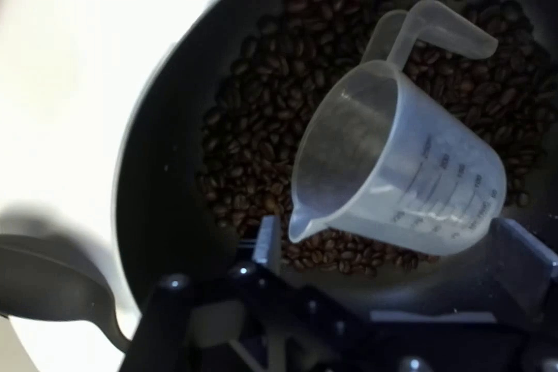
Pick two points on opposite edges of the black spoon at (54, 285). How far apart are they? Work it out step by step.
Physical size: about 4.9 cm
Opposite edges: (45, 320), (67, 243)
Size in the image = sqrt((67 - 45)^2 + (320 - 243)^2) = 80 px
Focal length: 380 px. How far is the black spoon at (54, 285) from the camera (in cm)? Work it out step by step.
Depth = focal length * physical size / size in the image = 380 * 4.9 / 80 = 23.3 cm
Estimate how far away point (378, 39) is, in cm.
19.0
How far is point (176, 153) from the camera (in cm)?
19.7
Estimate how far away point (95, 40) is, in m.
0.195
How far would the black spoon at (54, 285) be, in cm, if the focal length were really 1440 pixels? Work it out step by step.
Depth = focal length * physical size / size in the image = 1440 * 4.9 / 80 = 88.2 cm
